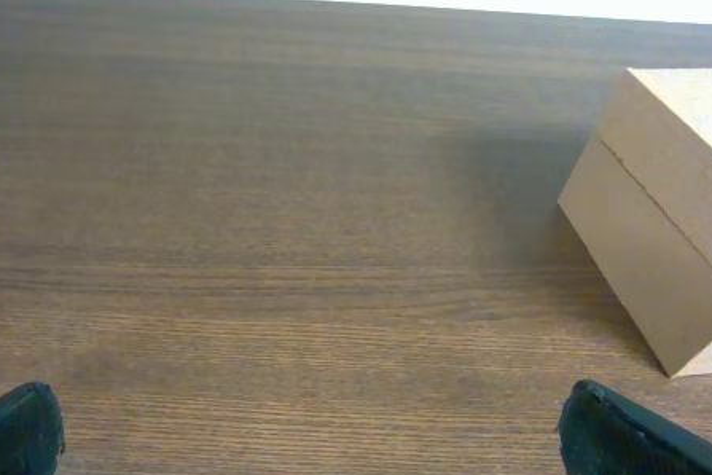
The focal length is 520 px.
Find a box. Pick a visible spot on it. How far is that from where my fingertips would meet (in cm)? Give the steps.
Where the fingertips would meet: pixel (313, 407), depth: about 9.5 cm
Box: pixel (692, 198), depth: about 24.1 cm
Ahead = object depth - fingertip depth = 24.1 - 9.5 = 14.6 cm
Right of the fingertips: about 17.6 cm
Down from the fingertips: about -4.6 cm
Total distance = sqrt(ahead^2 + right^2 + down^2) = sqrt(14.6^2 + 17.6^2 + (-4.6)^2) = 23.3 cm
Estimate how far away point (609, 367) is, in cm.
26.4
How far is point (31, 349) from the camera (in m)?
0.25
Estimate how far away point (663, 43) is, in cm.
54.4
